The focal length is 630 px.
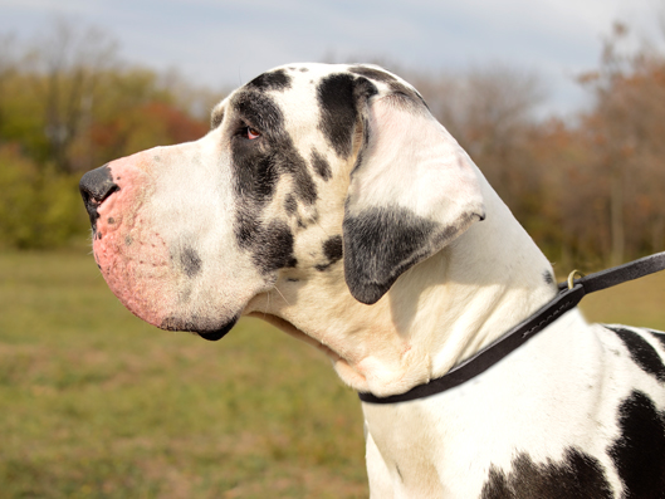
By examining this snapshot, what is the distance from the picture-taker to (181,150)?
2.09 meters

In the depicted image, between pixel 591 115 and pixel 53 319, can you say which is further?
pixel 591 115

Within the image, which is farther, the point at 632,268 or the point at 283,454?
the point at 283,454

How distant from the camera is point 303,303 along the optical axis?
2099 mm

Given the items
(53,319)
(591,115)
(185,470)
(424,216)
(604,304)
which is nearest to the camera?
(424,216)

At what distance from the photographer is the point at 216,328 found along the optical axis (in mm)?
2020

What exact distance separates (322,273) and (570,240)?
26825 mm

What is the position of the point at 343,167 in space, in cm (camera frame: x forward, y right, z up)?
(199, 4, 26)

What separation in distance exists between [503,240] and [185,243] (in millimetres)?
1011

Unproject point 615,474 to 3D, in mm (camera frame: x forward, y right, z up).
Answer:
(1753, 790, -628)

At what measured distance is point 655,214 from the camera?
2676 centimetres

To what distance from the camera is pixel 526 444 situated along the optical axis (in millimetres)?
1763

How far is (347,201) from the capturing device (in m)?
1.84

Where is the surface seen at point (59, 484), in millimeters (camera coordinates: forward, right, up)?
(5196, -2268, -1954)

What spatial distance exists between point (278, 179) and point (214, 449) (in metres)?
4.95

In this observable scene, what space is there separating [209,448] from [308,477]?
1.23 m

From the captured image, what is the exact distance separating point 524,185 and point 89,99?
138 ft

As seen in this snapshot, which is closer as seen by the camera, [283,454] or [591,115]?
[283,454]

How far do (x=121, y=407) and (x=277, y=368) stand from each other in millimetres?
2594

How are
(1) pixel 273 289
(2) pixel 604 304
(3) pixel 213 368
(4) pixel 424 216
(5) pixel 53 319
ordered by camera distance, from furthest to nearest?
(5) pixel 53 319 > (3) pixel 213 368 > (2) pixel 604 304 > (1) pixel 273 289 > (4) pixel 424 216

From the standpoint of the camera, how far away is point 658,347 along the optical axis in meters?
2.10

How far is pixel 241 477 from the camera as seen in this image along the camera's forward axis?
5633 millimetres

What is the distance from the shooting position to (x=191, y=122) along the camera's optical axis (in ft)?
213
